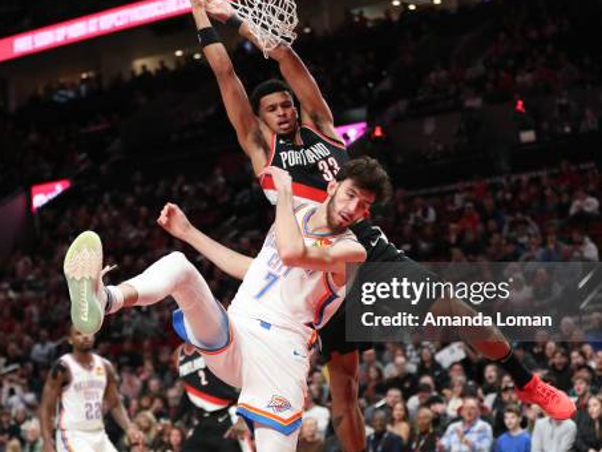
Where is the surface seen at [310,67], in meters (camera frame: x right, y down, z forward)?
(0.21, -3.63, 27.06)

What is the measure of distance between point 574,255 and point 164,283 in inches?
400

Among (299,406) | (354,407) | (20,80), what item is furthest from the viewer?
(20,80)

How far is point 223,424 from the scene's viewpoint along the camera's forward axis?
1121cm

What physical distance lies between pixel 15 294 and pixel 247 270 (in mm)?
17109

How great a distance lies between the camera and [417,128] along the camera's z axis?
2309 centimetres

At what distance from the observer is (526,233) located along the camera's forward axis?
1682cm

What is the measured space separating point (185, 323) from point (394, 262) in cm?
170

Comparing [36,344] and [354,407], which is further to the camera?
[36,344]

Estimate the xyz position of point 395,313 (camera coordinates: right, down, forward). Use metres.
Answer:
(1.03, 0.95, 13.06)

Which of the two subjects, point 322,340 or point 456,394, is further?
point 456,394

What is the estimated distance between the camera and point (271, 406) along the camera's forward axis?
20.7ft

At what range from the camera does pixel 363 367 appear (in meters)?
14.3

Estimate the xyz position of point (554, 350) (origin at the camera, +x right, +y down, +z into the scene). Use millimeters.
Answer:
(2784, 1363, 13104)

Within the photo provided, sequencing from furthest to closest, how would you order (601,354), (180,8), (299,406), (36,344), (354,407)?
(180,8) → (36,344) → (601,354) → (354,407) → (299,406)

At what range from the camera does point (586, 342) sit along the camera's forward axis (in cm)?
1340

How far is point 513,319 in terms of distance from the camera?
1361 cm

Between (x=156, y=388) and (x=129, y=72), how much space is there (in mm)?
19490

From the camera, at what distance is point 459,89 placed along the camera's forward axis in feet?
75.6

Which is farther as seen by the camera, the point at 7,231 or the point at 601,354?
the point at 7,231

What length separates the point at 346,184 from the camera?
6212 millimetres

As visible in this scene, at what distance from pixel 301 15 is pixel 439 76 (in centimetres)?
754

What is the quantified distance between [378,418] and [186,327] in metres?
6.83
